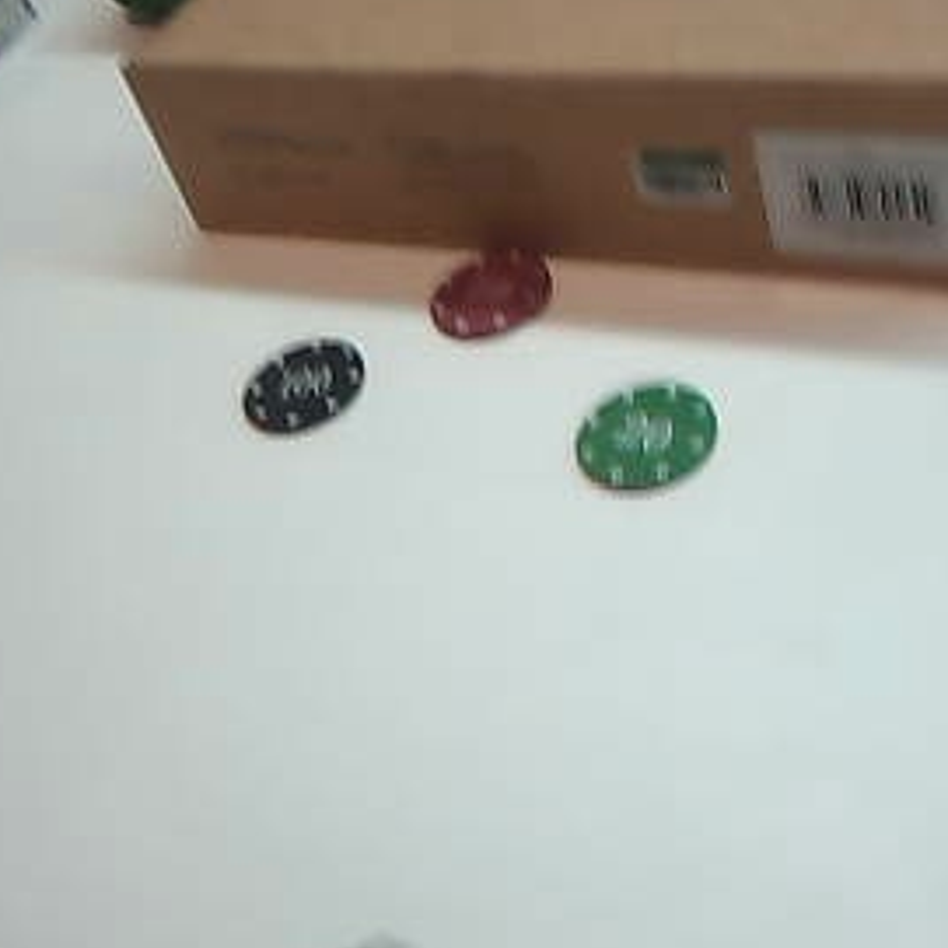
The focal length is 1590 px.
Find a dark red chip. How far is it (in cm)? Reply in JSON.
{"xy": [498, 295], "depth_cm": 48.6}
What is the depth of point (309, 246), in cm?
53.4
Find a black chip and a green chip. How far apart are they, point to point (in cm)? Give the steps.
Black chip: pixel (306, 386), depth ~ 48.0 cm
Green chip: pixel (645, 439), depth ~ 42.4 cm
Gap across the image ~ 9.9 cm
Depth gap = 48.0 - 42.4 = 5.6 cm
Distance = sqrt(gap across the image**2 + depth gap**2) = sqrt(9.9**2 + 5.6**2) = 11.4 cm
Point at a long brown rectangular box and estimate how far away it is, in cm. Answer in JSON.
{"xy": [613, 134], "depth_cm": 44.9}
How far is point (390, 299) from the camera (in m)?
0.501
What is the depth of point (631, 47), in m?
0.444
